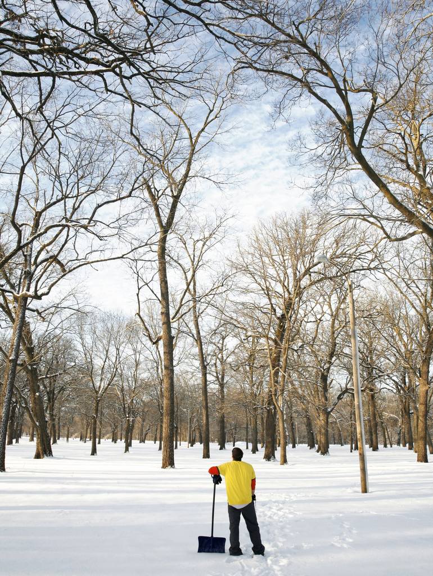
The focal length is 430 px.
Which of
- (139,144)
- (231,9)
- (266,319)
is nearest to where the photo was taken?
(231,9)

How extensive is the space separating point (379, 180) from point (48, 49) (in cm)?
668

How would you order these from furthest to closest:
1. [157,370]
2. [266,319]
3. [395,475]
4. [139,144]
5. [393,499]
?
[157,370] > [266,319] > [395,475] > [393,499] > [139,144]

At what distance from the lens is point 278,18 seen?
6047 mm

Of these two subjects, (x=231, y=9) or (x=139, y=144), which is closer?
(x=231, y=9)

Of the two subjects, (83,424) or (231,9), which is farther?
(83,424)

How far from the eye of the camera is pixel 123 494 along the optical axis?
10.0 m

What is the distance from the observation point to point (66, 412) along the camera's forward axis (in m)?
53.9

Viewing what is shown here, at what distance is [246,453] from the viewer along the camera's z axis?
40688mm

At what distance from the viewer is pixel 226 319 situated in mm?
24531

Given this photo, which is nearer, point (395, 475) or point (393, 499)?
point (393, 499)

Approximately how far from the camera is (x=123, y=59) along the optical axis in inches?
204

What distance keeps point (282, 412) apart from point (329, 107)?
16.0m

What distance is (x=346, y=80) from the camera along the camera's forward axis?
8.83 metres

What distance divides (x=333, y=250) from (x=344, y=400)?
39425 mm

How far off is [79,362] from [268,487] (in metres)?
28.3

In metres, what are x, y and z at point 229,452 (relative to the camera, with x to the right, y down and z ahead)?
(1.12, 14.56, 38.38)

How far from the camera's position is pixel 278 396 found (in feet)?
69.2

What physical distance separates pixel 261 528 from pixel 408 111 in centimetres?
947

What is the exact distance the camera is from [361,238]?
45.9 feet

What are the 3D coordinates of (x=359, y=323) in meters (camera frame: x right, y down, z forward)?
(9.86, 2.42, 29.86)

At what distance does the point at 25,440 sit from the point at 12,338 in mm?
59050

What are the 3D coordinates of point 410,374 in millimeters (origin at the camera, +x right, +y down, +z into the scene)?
(11607, 5157, 25891)
